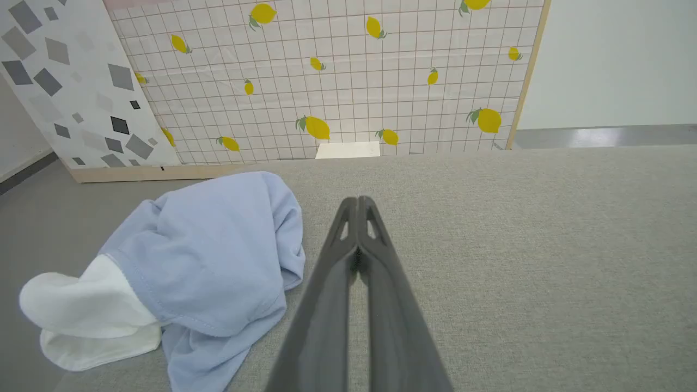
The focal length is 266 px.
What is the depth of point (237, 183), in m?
0.260
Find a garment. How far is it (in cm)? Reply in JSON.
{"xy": [212, 256], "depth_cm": 19.9}
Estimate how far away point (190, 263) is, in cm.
19.3
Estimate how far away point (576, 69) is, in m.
0.938
